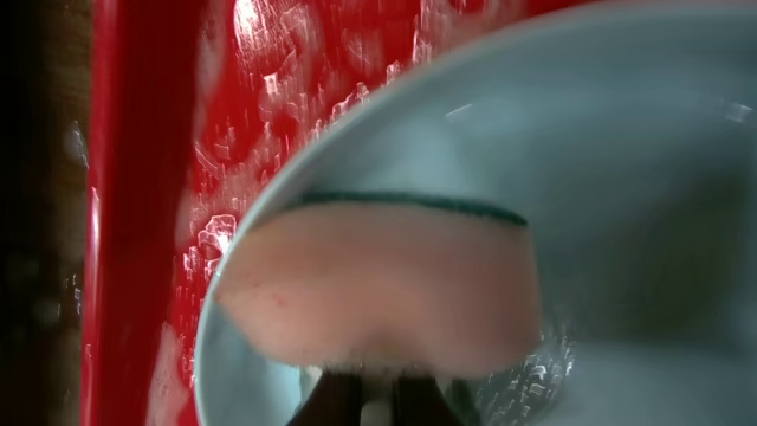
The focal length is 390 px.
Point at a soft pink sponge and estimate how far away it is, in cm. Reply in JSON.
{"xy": [382, 285], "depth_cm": 8.0}
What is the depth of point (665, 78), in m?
0.07
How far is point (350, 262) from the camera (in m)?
0.08
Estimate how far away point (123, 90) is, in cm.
7.3
